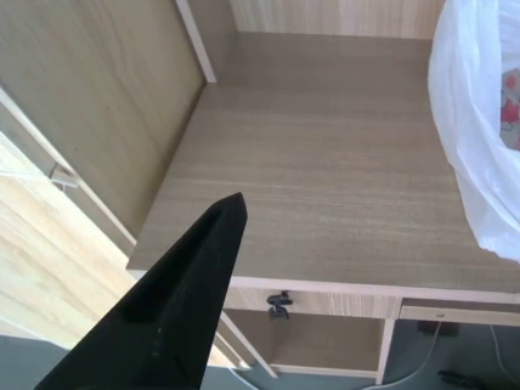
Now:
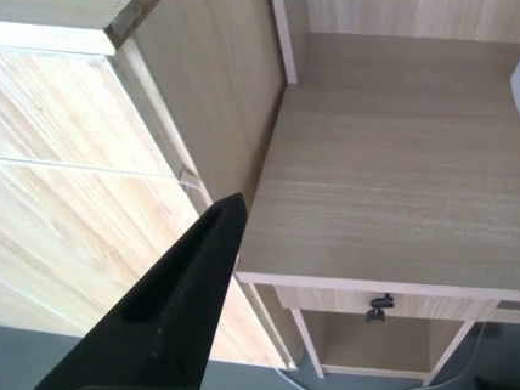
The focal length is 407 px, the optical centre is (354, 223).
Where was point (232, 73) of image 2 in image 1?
[122, 72]
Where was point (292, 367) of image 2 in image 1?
[244, 367]
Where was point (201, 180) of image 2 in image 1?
[80, 179]
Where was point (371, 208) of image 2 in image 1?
[270, 206]
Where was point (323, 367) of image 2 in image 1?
[273, 366]
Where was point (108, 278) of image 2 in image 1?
[27, 279]
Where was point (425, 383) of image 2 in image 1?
[378, 381]
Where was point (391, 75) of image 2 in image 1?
[312, 74]
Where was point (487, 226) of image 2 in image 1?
[385, 223]
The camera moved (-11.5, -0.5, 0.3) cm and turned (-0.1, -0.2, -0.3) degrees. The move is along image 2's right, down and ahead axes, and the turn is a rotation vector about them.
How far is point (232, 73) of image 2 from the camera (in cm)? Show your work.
Match in image 1: (122, 72)
Lens distortion: small
Without the rotation = (122, 72) rotated by (0.1, 0.2, 0.3) degrees = (125, 70)
Disparity in x = 125 - 232 = -107 px
Pixels from centre = 125 - 354 = -229 px
Depth = (focal length * move right - pixels from centre * move ahead) / disparity = (407 * (-11.5) - (-229) * 0.3) / (-107) = (-4680.5 - (-68.7)) / (-107) = -4611.8 / (-107) = 43.1 cm
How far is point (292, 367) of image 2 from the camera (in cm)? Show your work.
Match in image 1: (244, 367)
Lens distortion: small
Without the rotation = (244, 367) rotated by (0.1, 0.2, 0.3) degrees = (245, 365)
Disparity in x = 245 - 292 = -47 px
Pixels from centre = 245 - 354 = -109 px
Depth = (focal length * move right - pixels from centre * move ahead) / disparity = (407 * (-11.5) - (-109) * 0.3) / (-47) = (-4680.5 - (-32.7)) / (-47) = -4647.8 / (-47) = 98.9 cm
